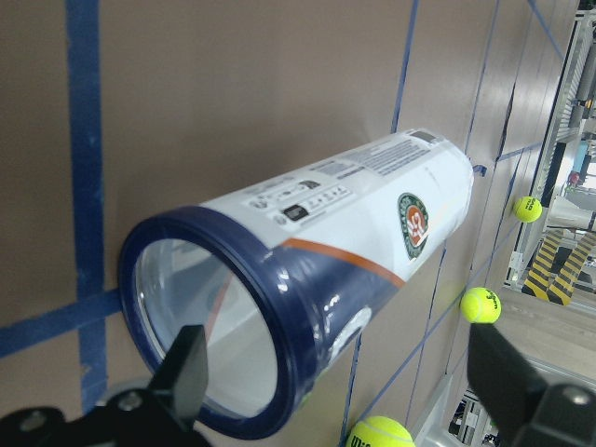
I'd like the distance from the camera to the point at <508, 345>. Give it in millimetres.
The range from the camera to the point at <508, 345> is 122 millimetres.
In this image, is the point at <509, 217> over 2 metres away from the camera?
no
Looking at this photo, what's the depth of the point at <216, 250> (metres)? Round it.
The range from the camera to the point at <216, 250> is 0.12 metres.
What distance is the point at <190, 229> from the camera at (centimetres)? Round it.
Along the camera's viewing axis, the point at <190, 229> is 12 centimetres out.
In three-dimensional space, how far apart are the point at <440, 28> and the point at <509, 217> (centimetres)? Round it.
The point at <440, 28> and the point at <509, 217> are 83 centimetres apart.
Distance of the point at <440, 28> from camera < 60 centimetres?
yes
